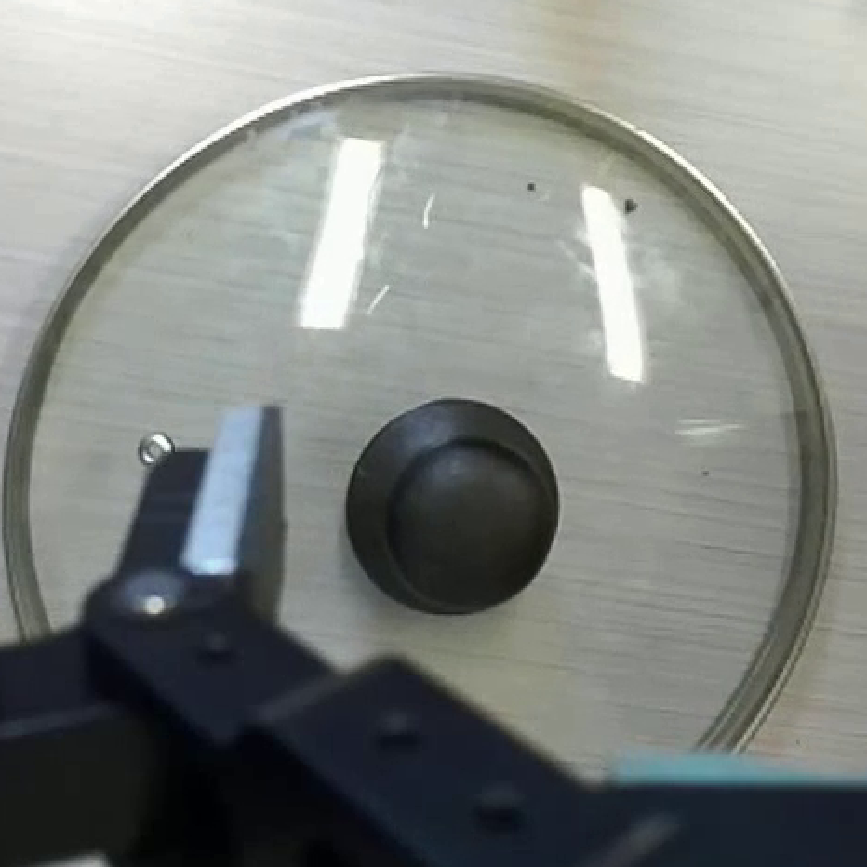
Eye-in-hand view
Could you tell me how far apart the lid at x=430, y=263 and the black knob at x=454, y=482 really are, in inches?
About 3.0 in apart.

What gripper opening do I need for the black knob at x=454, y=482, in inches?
It measures about 2.3 in.

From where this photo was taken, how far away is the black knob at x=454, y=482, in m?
The depth is 0.366 m.

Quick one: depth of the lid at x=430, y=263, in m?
I'd estimate 0.414 m.

